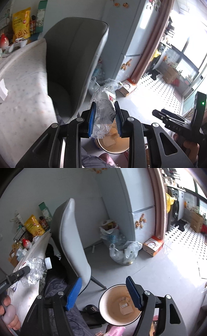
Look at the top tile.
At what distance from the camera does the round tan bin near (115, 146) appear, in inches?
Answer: roughly 20.8 in
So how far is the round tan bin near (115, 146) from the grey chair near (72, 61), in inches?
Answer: roughly 26.7 in
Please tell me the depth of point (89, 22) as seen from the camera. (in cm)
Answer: roughly 32.9 cm
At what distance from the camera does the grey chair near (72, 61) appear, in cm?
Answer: roughly 39.5 cm
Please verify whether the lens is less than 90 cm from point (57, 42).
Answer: yes
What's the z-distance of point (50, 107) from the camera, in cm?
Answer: roughly 16.5 cm
